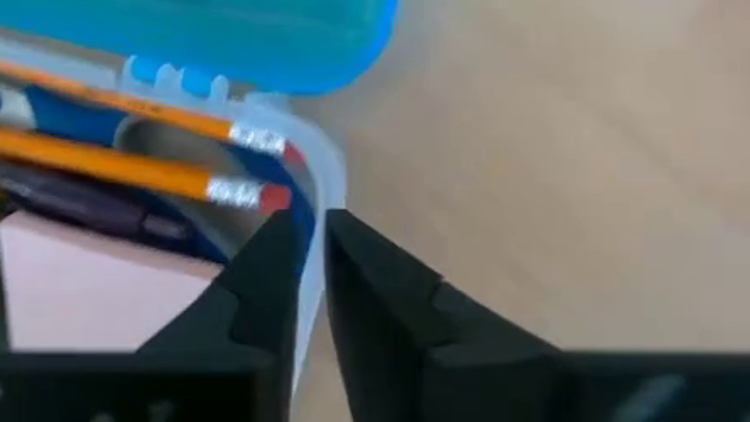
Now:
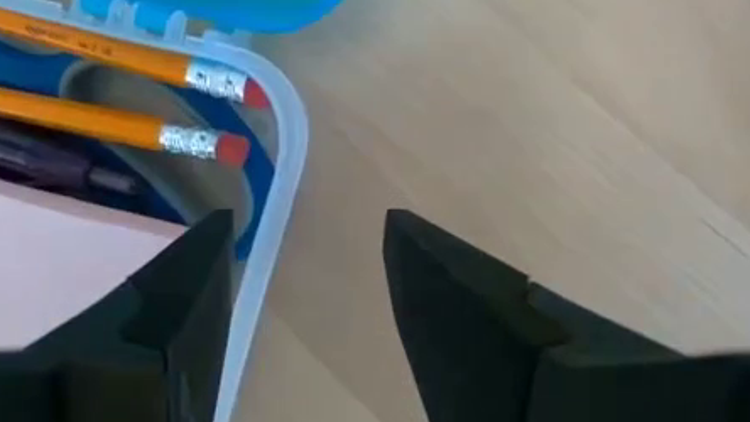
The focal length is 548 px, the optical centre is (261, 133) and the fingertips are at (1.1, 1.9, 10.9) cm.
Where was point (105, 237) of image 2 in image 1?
[156, 281]
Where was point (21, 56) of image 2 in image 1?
[78, 111]
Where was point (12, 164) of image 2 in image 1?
[73, 213]
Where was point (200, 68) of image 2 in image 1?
[242, 127]
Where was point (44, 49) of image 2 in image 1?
[99, 105]
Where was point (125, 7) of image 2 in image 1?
[172, 73]
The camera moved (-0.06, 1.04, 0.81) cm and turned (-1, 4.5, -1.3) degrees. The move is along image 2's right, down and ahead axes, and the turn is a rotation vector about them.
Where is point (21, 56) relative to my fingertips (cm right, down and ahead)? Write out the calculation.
Match in image 1: (78, 111)
Lens distortion: small
Without the rotation = (78, 111) rotated by (1, -4.5, 1.3) degrees = (29, 96)
Disparity in y = 96 - 56 = 40 px
Pixels from centre = 96 - 133 = -37 px
Depth = (focal length * move down - pixels from centre * move ahead) / disparity = (548 * 1.04 - (-37) * 0.81) / 40 = (569.92 - (-29.97)) / 40 = 599.89 / 40 = 15.0 cm
Right of the camera = (x - centre x) * depth / focal length = (21 - 261) * 15.0 / 548 = -6.6 cm
Down from the camera = (y - centre y) * depth / focal length = (56 - 133) * 15.0 / 548 = -2.1 cm
Offset = (right, down, depth) - fingertips = (-6.6, -2.1, 15.0) - (1.1, 1.9, 10.9) = (-7.7, -4.0, 4.1) cm
Is that point where the fingertips would close? no
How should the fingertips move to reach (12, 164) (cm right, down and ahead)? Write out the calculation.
Match in image 1: (73, 213)
Lens distortion: small
Without the rotation = (73, 213) rotated by (1, -4.5, 1.3) degrees = (22, 201)
Disparity in y = 201 - 164 = 37 px
Pixels from centre = 201 - 133 = 68 px
Depth = (focal length * move down - pixels from centre * move ahead) / disparity = (548 * 1.04 - 68 * 0.81) / 37 = (569.92 - 55.08) / 37 = 514.84 / 37 = 13.9 cm
Right of the camera = (x - centre x) * depth / focal length = (12 - 261) * 13.9 / 548 = -6.3 cm
Down from the camera = (y - centre y) * depth / focal length = (164 - 133) * 13.9 / 548 = 0.8 cm
Offset = (right, down, depth) - fingertips = (-6.3, 0.8, 13.9) - (1.1, 1.9, 10.9) = (-7.4, -1.1, 3.0) cm
Is that point where the fingertips would close? no
